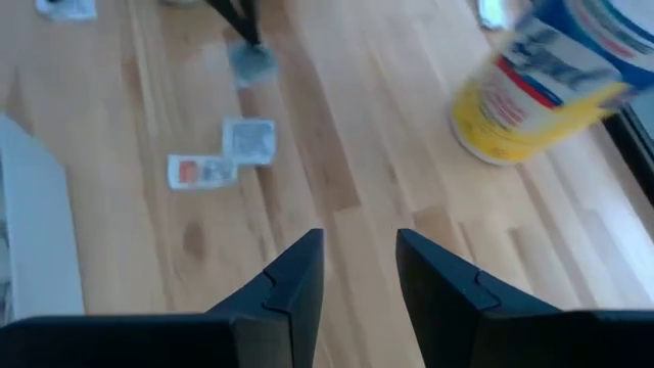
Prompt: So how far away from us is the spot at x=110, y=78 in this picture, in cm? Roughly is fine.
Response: The spot at x=110, y=78 has a depth from the camera of 32 centimeters.

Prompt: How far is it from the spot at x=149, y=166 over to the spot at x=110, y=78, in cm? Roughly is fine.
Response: A straight line from the spot at x=149, y=166 to the spot at x=110, y=78 would be 10 centimeters long.

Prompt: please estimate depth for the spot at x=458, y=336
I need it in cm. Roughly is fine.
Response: From the lens, the spot at x=458, y=336 is about 7 centimeters away.

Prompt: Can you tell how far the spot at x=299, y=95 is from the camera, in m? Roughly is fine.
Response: The camera is separated from the spot at x=299, y=95 by 0.35 meters.

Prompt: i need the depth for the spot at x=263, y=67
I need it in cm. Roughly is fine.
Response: In camera coordinates, the spot at x=263, y=67 has a depth of 35 centimeters.

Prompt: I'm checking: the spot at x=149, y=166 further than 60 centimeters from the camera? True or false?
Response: false

